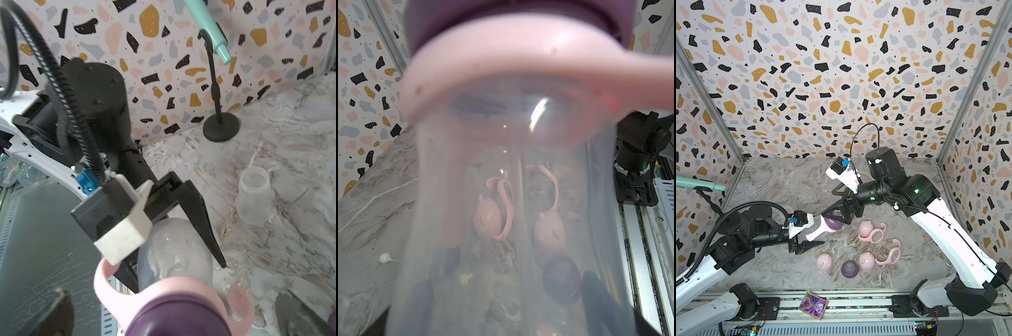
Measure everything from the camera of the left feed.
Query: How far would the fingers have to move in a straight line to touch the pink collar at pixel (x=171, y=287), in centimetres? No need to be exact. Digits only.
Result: 3
